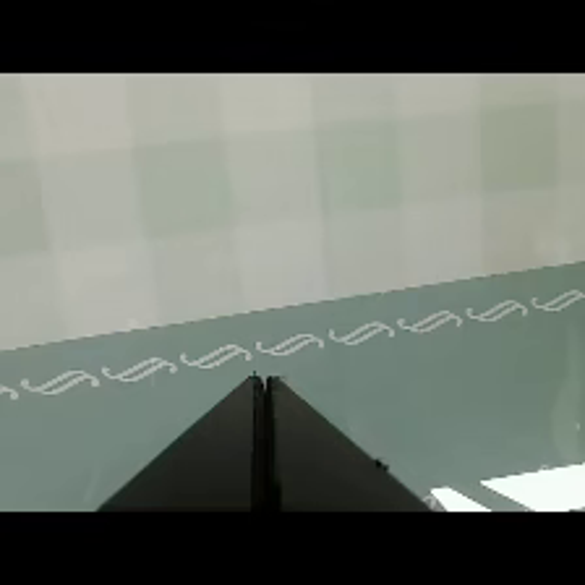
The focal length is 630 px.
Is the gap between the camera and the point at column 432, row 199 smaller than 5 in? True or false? false
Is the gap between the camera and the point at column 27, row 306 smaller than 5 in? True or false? false
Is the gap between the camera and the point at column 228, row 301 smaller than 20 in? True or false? true
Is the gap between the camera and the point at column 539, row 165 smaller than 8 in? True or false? false
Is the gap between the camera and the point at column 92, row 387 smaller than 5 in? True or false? false
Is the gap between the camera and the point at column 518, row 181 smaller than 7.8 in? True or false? false
